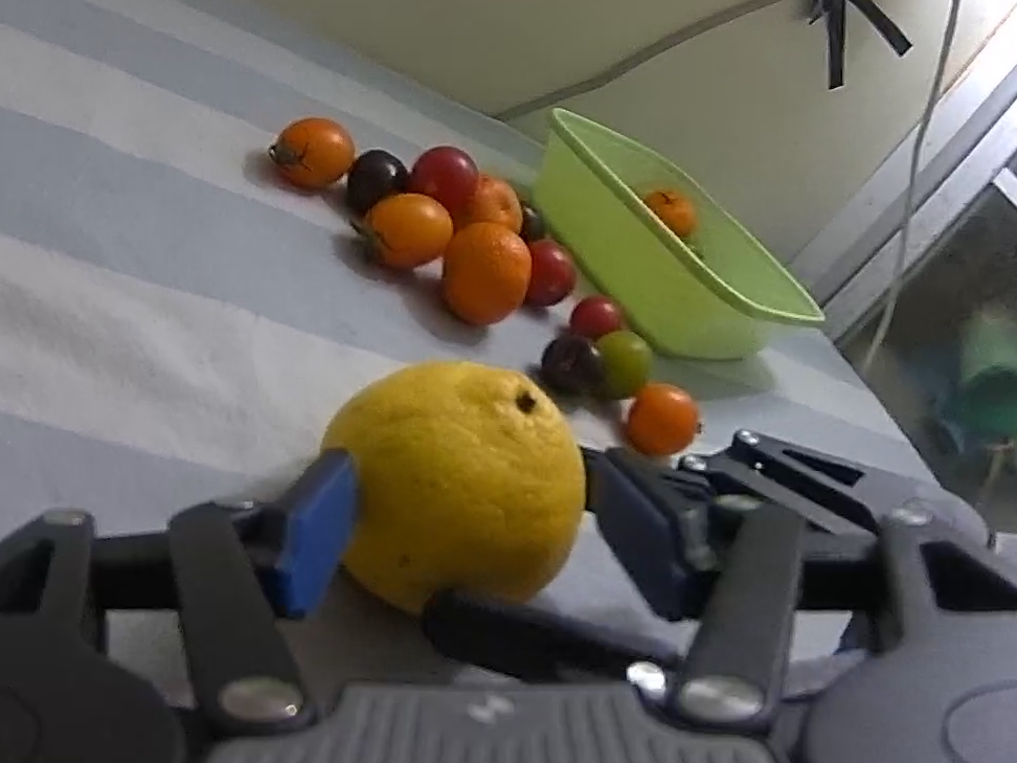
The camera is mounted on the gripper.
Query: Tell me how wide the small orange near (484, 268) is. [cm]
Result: Roughly 3.2 cm.
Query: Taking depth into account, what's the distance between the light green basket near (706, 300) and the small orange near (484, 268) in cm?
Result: Roughly 13.1 cm.
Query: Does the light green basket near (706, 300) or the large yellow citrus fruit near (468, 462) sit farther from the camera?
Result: The light green basket.
